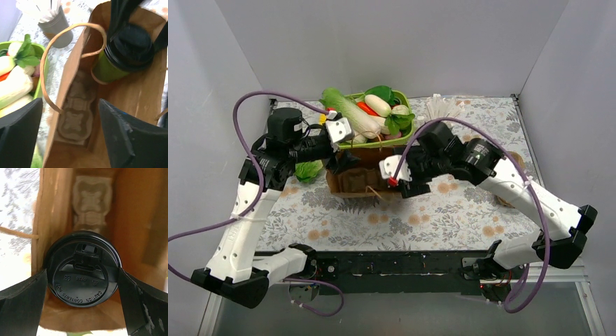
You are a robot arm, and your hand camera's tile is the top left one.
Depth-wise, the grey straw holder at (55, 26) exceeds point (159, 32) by 8.9 inches.
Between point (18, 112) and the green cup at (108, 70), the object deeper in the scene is the green cup at (108, 70).
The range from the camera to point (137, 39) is 8.8 inches.
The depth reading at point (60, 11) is 17.4 inches.
